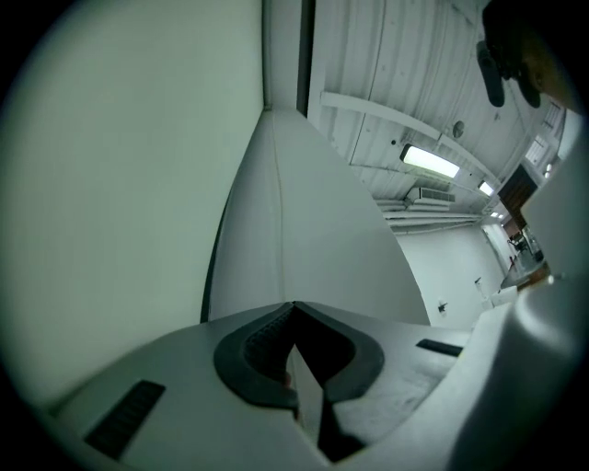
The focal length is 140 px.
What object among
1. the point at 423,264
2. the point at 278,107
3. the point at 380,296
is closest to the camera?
the point at 380,296

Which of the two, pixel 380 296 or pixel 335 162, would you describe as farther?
pixel 335 162

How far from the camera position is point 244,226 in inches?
6.98

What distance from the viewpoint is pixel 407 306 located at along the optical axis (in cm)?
11.9

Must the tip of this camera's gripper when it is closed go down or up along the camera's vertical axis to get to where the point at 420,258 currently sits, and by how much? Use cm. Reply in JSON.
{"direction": "down", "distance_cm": 36.9}

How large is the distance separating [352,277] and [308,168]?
0.703 ft

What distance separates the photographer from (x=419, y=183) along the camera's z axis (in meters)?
1.850

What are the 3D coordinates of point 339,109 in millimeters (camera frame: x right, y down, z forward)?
(418, -1203, 1033)

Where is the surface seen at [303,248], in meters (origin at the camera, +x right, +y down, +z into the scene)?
(0.009, 0.016, 0.161)

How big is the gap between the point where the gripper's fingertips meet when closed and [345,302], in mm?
52

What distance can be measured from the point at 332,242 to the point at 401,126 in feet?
6.556

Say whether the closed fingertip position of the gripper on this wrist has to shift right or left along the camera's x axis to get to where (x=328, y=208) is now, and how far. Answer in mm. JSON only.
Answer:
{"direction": "right", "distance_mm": 40}

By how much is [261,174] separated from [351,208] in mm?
168

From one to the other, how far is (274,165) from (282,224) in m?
0.154

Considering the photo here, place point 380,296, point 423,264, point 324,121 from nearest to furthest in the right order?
point 380,296, point 324,121, point 423,264

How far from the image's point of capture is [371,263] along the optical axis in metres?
0.151

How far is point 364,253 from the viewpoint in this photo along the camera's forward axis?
0.521ft

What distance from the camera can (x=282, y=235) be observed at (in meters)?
0.168

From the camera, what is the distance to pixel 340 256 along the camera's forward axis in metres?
0.157

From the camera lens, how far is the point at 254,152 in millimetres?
302

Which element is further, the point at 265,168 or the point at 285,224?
the point at 265,168

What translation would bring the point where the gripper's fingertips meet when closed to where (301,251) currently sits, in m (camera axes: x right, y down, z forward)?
(-0.001, -0.034, 0.049)

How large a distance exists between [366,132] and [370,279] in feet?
5.752

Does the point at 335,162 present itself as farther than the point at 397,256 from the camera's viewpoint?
Yes

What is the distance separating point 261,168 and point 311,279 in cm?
22.4

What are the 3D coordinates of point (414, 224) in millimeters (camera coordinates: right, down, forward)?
(2269, -191, 2173)

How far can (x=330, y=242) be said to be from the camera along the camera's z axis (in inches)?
6.65
